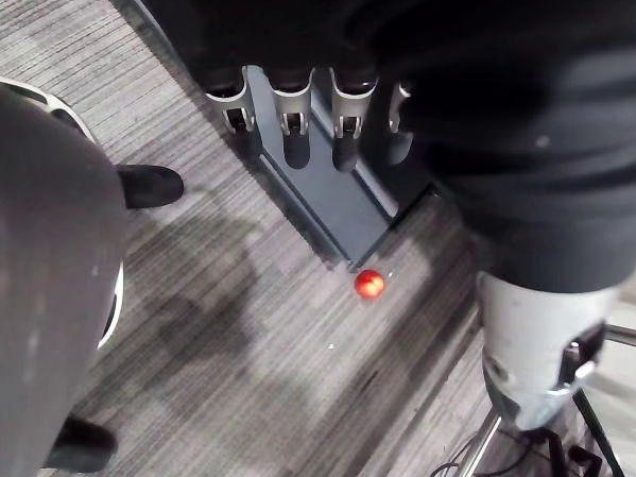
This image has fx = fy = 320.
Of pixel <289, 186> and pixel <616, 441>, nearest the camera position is pixel <289, 186>.
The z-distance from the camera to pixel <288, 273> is 25.9 inches.
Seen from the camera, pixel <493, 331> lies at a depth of 3.8 inches.
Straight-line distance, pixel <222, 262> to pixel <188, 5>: 22.2 inches.
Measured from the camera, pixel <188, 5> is 2.7 inches away.
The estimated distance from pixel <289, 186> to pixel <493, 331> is 17.9 inches.
